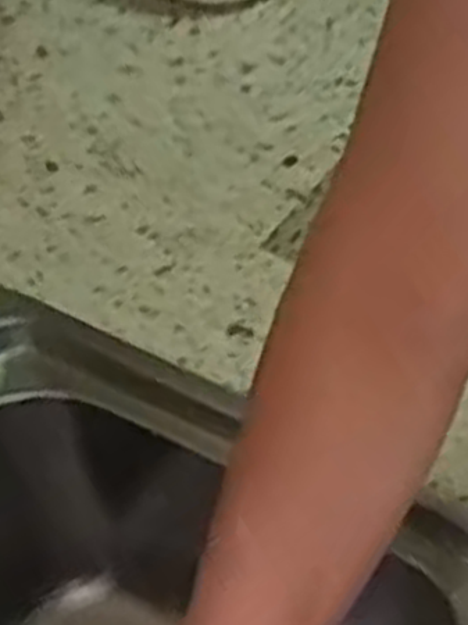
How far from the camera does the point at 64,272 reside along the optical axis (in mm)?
664

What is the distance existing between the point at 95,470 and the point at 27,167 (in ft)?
0.649

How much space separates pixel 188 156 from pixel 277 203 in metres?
0.074

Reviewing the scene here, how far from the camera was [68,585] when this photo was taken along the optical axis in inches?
28.12

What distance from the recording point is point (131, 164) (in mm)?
736

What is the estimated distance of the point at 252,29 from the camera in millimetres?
839

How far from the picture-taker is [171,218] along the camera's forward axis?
0.696m

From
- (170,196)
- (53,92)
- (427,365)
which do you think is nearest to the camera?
(427,365)

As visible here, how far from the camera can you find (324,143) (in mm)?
740

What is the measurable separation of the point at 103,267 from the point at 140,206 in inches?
2.17

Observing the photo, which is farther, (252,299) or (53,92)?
(53,92)

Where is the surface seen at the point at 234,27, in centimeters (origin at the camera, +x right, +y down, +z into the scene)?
(0.2, -20.5, 84.0)

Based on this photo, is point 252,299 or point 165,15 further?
point 165,15

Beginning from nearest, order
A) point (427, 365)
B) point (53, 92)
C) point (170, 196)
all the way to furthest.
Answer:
1. point (427, 365)
2. point (170, 196)
3. point (53, 92)

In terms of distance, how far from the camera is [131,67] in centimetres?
81.7

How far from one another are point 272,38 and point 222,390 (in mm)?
340

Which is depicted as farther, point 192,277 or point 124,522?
point 124,522

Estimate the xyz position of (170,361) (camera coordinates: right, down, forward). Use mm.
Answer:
(-35, 28, 615)

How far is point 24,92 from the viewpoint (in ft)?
2.572

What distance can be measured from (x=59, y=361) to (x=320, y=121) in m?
0.261

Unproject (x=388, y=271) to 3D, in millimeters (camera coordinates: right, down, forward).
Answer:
(50, -13, 356)

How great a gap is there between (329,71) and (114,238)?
8.53 inches

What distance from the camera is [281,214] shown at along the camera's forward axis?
702mm
